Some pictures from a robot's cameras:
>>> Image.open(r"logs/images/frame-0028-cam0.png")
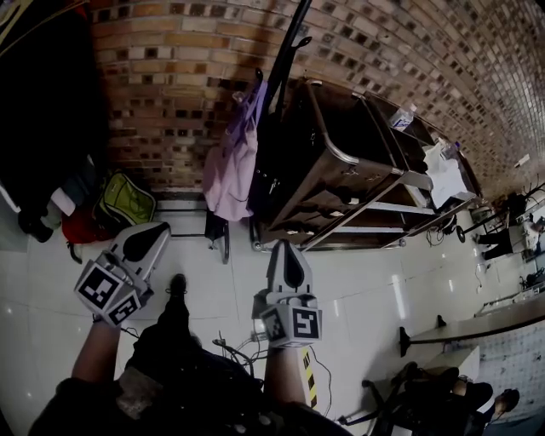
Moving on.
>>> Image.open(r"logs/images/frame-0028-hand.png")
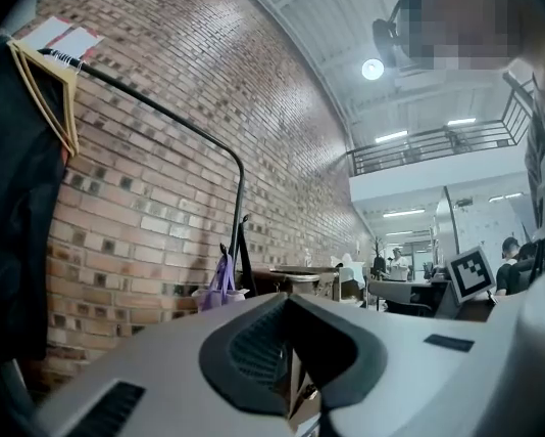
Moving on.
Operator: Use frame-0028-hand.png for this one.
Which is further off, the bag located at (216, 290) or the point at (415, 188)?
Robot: the point at (415, 188)
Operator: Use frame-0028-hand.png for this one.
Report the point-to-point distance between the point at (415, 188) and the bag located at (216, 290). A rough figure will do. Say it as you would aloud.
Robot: four hundred four centimetres
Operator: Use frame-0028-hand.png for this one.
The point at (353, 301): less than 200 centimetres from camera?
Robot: yes
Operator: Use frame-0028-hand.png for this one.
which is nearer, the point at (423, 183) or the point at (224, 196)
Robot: the point at (224, 196)
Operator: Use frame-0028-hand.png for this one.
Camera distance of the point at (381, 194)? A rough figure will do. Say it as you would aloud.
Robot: three hundred one centimetres
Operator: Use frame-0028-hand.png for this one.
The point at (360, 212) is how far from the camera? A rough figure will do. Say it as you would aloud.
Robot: three hundred ninety-four centimetres
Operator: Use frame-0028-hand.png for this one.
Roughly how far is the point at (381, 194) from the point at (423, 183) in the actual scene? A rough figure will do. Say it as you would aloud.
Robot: one hundred two centimetres
